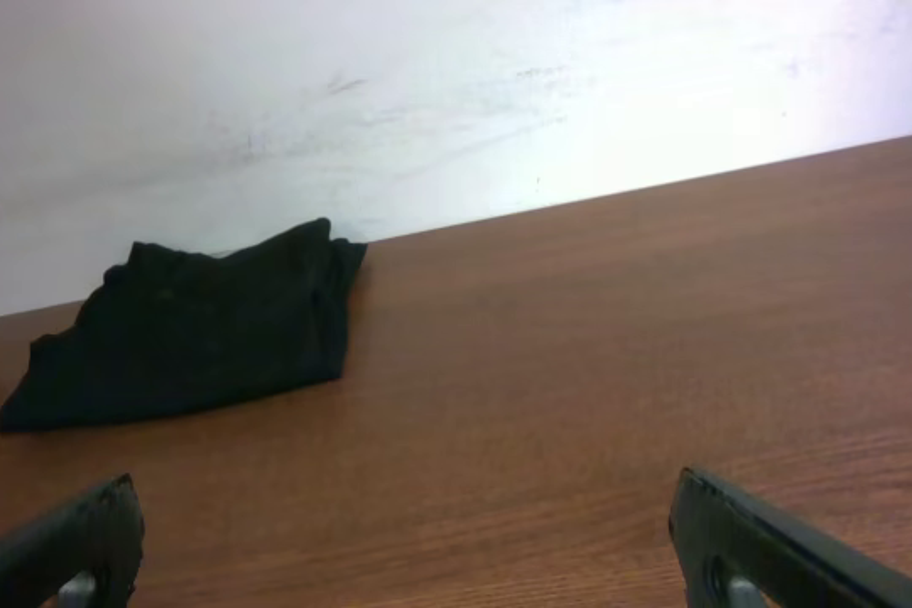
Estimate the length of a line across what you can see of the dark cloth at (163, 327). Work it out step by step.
Physical size ≈ 29.6 cm
Edges: (31, 345), (345, 304)
Size in the image = √((345 - 31)² + (345 - 304)²) = 317 px
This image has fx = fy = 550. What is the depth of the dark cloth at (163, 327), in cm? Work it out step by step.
Depth = focal length × physical size / size in the image = 550 × 29.6 / 317 = 51.4 cm
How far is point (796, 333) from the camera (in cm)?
36.6
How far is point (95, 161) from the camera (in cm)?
58.7
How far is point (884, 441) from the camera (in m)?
0.283
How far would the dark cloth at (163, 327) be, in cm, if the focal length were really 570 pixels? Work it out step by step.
Depth = focal length × physical size / size in the image = 570 × 29.6 / 317 = 53.2 cm
